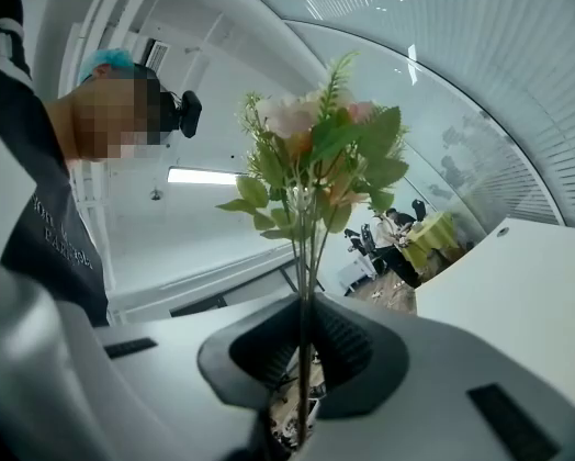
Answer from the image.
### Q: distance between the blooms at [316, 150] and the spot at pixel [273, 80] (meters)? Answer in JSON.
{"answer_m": 2.48}

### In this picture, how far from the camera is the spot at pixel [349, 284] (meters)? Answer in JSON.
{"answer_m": 4.12}

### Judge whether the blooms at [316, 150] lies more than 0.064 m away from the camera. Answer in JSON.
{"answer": true}

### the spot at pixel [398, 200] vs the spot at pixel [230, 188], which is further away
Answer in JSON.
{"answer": "spot at pixel [398, 200]"}

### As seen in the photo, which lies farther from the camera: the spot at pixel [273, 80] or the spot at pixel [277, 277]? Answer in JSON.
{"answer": "spot at pixel [277, 277]"}

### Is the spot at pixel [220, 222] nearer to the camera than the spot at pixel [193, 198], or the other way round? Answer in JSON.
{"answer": "spot at pixel [193, 198]"}

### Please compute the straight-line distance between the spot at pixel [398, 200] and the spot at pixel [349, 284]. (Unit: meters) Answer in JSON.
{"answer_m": 2.46}

